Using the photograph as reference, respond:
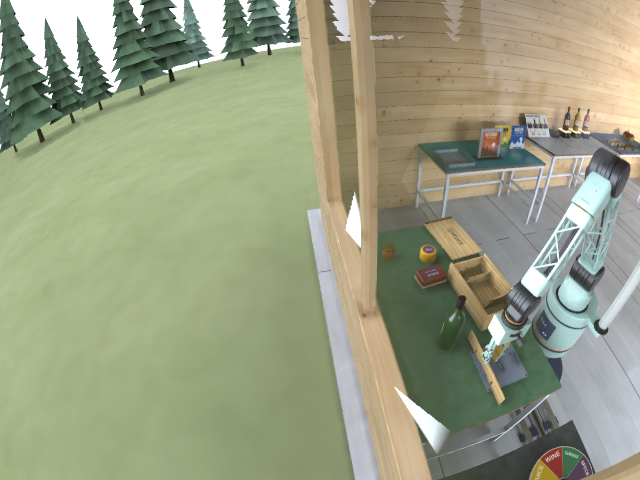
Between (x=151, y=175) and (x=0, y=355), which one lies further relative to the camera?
(x=151, y=175)

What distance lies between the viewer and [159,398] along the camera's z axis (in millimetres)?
1910

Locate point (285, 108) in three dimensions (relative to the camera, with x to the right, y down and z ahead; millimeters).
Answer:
(-895, -3411, 7612)

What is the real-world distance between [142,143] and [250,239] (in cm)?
613.8

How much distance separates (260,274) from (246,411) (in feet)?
4.358

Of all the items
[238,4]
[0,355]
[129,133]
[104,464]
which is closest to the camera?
[104,464]

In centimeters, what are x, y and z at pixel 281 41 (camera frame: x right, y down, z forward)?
(-345.1, -1779.2, 2407.6)

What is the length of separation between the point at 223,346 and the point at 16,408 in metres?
2.353

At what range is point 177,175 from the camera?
16.408ft

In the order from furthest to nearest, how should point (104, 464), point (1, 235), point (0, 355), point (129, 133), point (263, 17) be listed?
point (263, 17) > point (129, 133) > point (1, 235) > point (0, 355) > point (104, 464)

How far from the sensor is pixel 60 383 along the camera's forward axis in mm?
1939

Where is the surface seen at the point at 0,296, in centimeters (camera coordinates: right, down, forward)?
(-481.3, 85.1, 289.9)

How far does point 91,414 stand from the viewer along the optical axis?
5.734 ft

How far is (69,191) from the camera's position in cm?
549.8

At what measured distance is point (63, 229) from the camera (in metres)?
4.128

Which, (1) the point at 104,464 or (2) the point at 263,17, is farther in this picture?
(2) the point at 263,17

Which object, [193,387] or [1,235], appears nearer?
[193,387]

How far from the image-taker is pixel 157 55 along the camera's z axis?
1668.9cm

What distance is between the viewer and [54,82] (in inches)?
549.97

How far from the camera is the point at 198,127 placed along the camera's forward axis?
7.355 metres

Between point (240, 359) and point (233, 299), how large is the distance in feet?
2.076

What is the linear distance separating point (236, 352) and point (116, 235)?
281.3 centimetres

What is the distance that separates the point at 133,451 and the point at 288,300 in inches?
69.02
